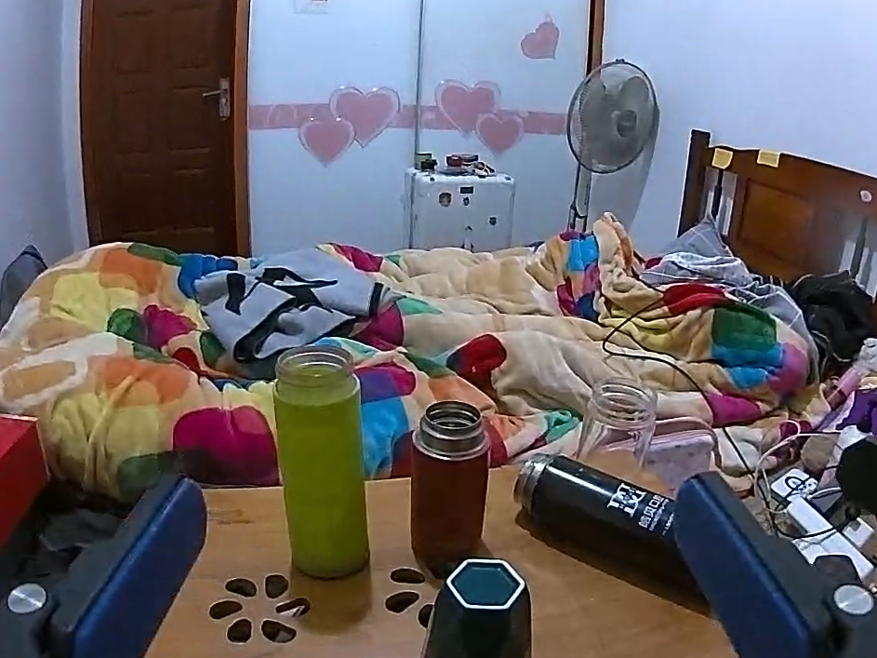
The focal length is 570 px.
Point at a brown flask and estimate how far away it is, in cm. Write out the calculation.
Location: (448, 488)
Endpoints: (411, 488), (487, 490)
Apparent size = √((487 − 411)² + (490 − 488)²) = 76 px
Actual size ≈ 5.9 cm
Distance from the camera = focal length × actual size / apparent size = 570 × 5.9 / 76 = 44.2 cm
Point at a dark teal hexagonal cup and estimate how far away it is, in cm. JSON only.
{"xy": [476, 634], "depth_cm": 29.5}
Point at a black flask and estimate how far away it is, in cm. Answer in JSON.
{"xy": [604, 522], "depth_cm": 43.6}
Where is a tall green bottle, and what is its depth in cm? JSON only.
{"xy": [321, 464], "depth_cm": 38.5}
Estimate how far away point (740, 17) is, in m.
1.508
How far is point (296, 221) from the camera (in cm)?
236.3
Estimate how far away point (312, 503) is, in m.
0.395
